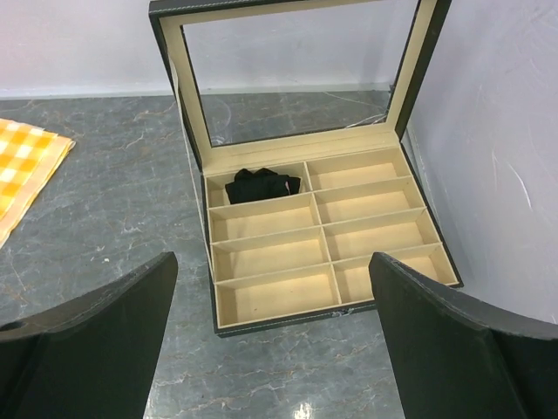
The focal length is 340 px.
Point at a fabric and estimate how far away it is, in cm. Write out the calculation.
Location: (260, 185)
Opposite edges: (226, 188), (297, 177)
Span in pixels = √((297 − 226)² + (188 − 177)²) = 72 px
Actual span ≈ 11.7 cm
Depth = focal length × actual span ÷ span in pixels = 340 × 11.7 ÷ 72 = 55.2 cm
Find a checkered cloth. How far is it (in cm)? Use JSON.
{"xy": [31, 152], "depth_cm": 62.3}
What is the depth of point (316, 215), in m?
0.521
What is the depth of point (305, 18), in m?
0.585
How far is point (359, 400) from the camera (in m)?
0.437
